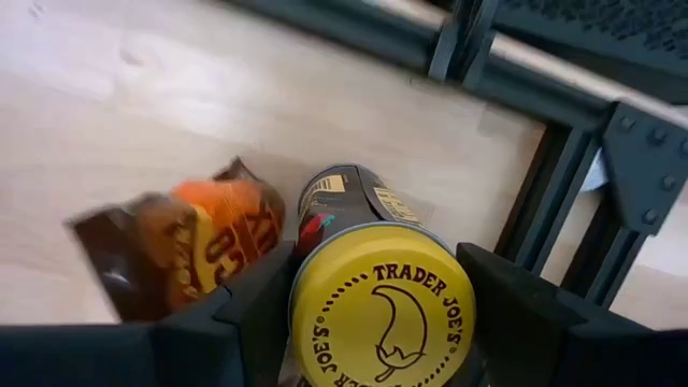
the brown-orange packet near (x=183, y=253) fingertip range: 56 millimeters
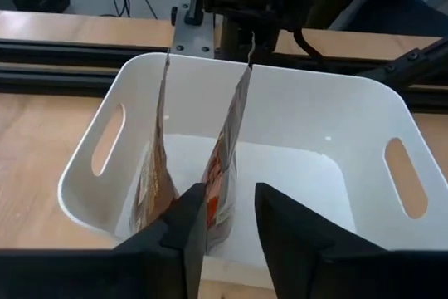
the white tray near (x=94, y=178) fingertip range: 88 millimeters
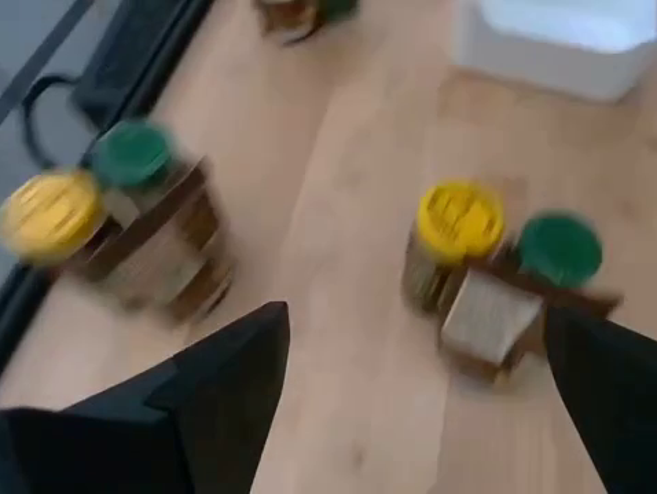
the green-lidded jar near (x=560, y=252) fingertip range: 153 millimeters
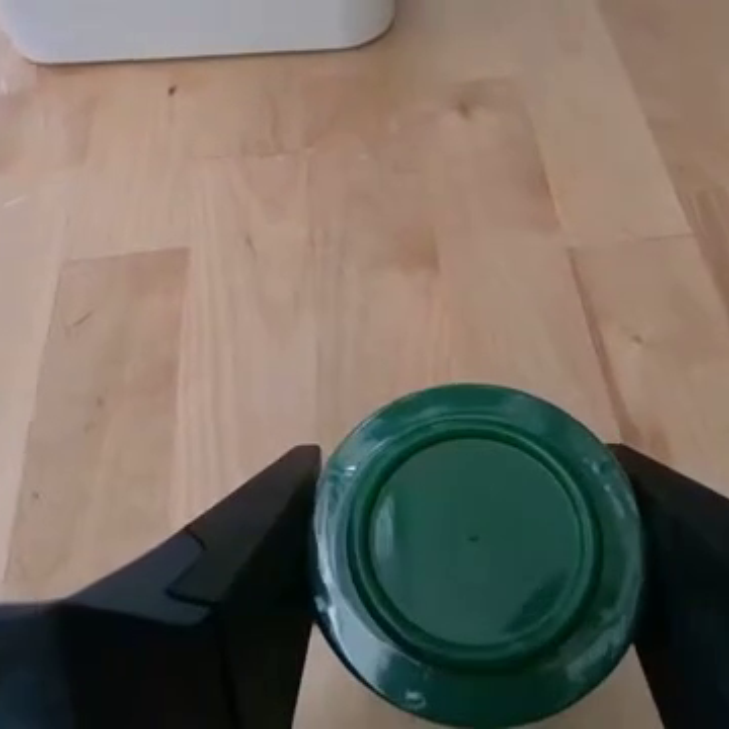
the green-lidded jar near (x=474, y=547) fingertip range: 29 millimeters
